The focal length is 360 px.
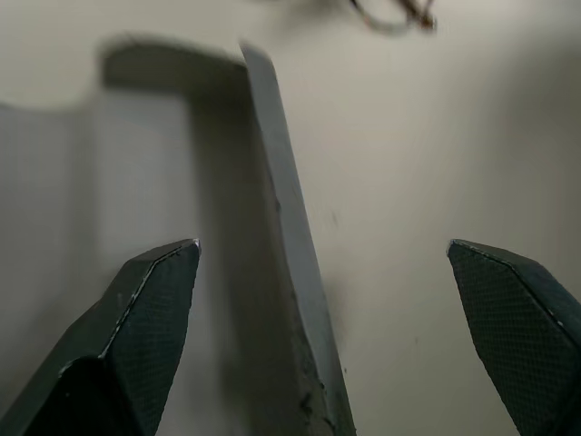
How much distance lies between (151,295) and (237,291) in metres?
0.045

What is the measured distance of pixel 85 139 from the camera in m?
0.123

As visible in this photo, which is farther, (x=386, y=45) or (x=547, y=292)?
(x=386, y=45)

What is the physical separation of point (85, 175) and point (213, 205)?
0.043 metres

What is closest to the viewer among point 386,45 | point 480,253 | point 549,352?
point 549,352

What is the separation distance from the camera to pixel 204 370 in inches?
3.94

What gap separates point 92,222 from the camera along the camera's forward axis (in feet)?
0.370

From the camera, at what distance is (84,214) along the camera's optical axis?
0.113 metres

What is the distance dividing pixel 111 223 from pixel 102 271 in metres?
0.016

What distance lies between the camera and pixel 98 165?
121 millimetres

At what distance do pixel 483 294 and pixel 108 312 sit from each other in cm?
8.0

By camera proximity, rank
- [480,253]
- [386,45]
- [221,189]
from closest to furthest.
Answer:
[480,253] < [221,189] < [386,45]

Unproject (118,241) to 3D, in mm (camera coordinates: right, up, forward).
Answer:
(-54, -7, 113)

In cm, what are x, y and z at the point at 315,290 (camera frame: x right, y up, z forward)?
(0.6, -1.8, 9.2)

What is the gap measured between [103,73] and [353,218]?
0.109 meters

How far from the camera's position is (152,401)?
0.068m

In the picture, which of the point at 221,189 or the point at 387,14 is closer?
the point at 221,189

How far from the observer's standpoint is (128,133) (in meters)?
0.128

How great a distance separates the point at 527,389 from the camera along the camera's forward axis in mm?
67

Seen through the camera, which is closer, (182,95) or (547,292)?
(547,292)

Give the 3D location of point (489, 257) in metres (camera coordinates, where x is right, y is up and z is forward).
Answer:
(0.046, -0.009, 0.082)

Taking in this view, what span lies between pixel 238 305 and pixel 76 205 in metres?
0.061

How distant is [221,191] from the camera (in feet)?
0.417
